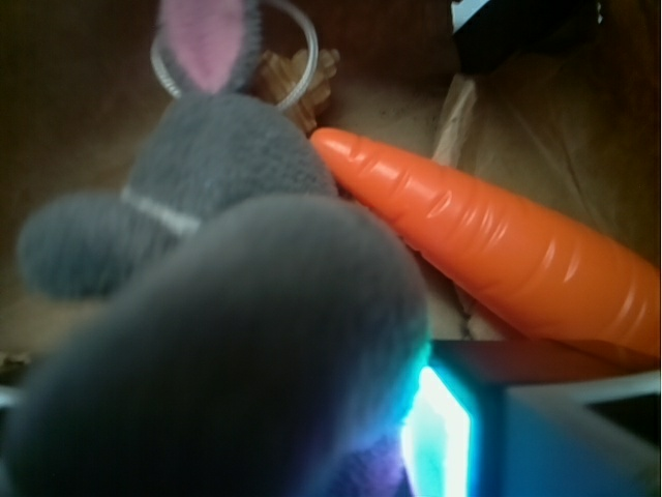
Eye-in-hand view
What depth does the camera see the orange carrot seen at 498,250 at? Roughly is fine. The depth is 6 cm.
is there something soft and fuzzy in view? yes, a gray plush
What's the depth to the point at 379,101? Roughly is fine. I'd say 10 cm.
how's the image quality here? dim and a bit blurry, with a blown-out glow near the bottom
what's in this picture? a gray plush toy with a pink inner ear lies next to a shiny orange plastic carrot, with a bright bluish light glowing near the bottom.
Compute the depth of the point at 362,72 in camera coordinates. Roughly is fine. Approximately 10 cm.
